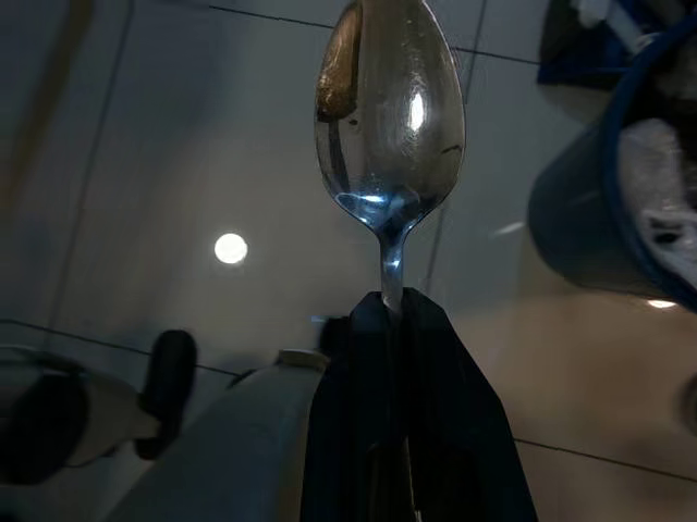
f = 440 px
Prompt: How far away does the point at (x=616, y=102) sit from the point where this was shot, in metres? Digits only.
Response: 0.363

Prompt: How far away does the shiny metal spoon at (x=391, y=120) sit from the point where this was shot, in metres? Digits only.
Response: 0.112

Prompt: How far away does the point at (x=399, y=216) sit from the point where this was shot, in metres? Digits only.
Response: 0.113

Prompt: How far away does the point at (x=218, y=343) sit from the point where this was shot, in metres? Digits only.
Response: 0.640

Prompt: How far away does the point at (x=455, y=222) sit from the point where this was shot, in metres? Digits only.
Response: 0.635

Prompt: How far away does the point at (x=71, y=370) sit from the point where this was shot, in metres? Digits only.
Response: 0.384

